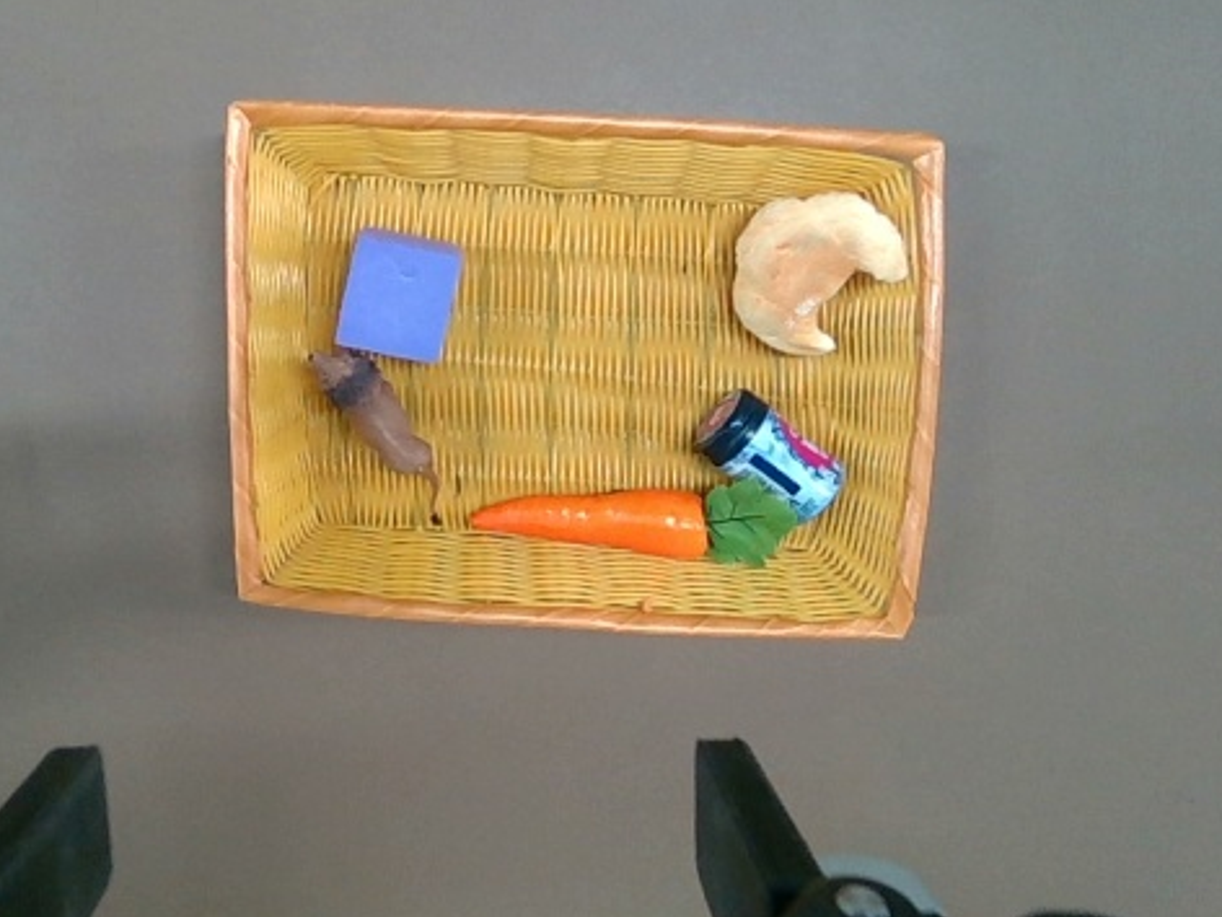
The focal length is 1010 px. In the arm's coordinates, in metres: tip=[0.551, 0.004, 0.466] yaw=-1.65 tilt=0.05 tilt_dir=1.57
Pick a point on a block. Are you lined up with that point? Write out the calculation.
Block: at (405, 278)
Going straight down, the gripper lands at: (482, 399)
Gap right in the picture ≈ -0.040 m
Gap up in the picture ≈ 0.075 m
Picture right, in the arm's axes = (cos(yaw), sin(yaw)) = (cos(-1.65), sin(-1.65)) = (-0.079, -0.997)
Picture up, in the arm's axes = (-sin(yaw), cos(yaw)) = (0.997, -0.079)
Move = gap right × picture right + gap up × picture up = -0.040 × (-0.079, -0.997) + 0.075 × (0.997, -0.079) = (0.078, 0.034) m
Goal = tip + move = (0.551, 0.004) + (0.078, 0.034) = (0.629, 0.038) m
Distance to move = √(0.078² + 0.034²) = 0.085 m
Lined up (within 0.02 m)? 0.085 ≥ 0.02, so no
